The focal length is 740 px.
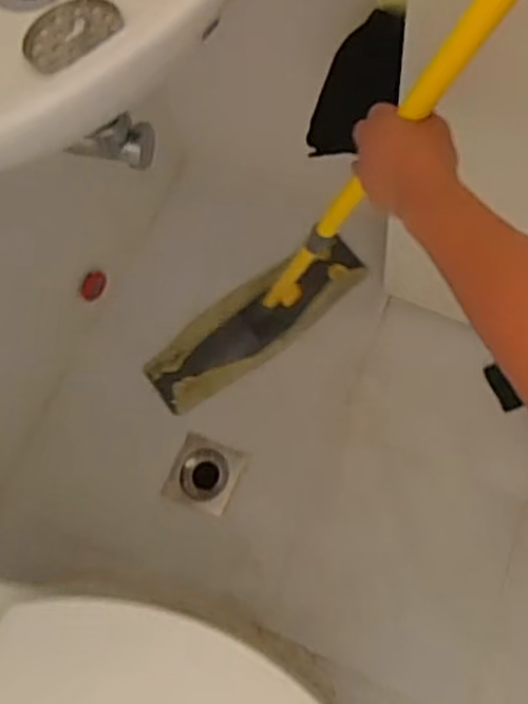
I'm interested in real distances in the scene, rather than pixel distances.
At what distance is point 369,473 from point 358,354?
183 mm

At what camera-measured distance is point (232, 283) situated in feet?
4.32

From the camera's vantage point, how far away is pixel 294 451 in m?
1.21

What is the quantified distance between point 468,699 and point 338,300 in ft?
1.91

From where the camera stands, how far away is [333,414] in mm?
1219

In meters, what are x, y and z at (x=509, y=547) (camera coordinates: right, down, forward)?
(0.369, 0.278, 1.152)

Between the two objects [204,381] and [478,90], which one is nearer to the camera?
[478,90]

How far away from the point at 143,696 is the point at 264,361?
0.58 meters

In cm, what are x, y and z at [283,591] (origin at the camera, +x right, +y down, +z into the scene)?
(3.5, 32.4, 114.9)

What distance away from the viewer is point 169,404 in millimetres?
1225

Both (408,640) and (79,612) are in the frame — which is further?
(408,640)

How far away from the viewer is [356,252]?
122.6cm

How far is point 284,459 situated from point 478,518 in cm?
30.7

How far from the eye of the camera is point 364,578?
1.16 metres

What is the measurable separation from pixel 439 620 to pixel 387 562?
103 mm

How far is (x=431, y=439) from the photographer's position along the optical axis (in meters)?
1.20

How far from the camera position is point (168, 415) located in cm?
126.3

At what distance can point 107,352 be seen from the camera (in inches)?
49.84

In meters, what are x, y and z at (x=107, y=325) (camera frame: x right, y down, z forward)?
(-0.254, -0.055, 1.266)

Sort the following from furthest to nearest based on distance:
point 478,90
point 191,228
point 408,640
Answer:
point 191,228
point 408,640
point 478,90

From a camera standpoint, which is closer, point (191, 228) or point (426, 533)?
point (426, 533)

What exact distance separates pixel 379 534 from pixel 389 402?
0.19m

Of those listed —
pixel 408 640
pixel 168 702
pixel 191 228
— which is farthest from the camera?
pixel 191 228
